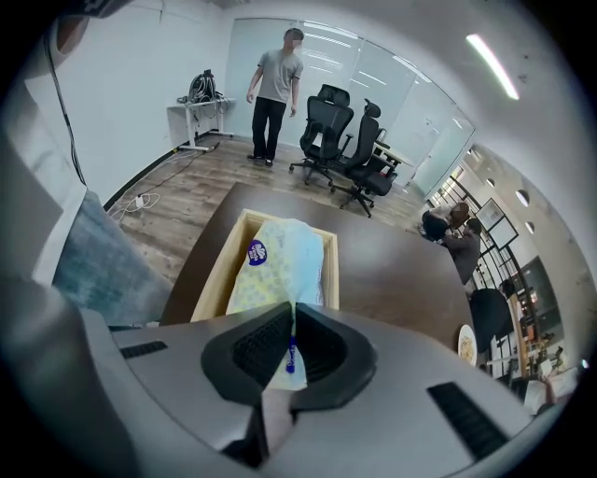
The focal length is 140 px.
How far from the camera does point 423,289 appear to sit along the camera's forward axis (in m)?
0.26

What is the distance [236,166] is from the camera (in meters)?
1.76

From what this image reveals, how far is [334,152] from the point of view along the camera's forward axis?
155.8 centimetres

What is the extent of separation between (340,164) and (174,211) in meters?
2.44

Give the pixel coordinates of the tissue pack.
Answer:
(279, 258)

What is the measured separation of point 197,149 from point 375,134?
8.804ft

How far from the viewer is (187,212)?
1.14 meters

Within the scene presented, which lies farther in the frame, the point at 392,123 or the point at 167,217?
the point at 392,123

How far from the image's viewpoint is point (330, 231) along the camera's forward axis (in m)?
0.30

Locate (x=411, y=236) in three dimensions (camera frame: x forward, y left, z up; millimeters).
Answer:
(377, -366, -1)

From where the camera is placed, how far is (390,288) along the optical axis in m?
0.25

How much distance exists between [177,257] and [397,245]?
130.9 centimetres

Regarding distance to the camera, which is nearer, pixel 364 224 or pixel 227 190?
pixel 364 224

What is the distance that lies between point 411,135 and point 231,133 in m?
3.70

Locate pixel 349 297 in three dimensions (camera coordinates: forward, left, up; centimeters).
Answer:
(22.0, -8.9, -10.3)

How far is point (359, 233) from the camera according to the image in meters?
0.32

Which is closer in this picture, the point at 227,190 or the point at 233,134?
the point at 227,190

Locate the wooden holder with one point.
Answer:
[214,272]

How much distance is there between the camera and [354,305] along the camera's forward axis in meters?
0.21
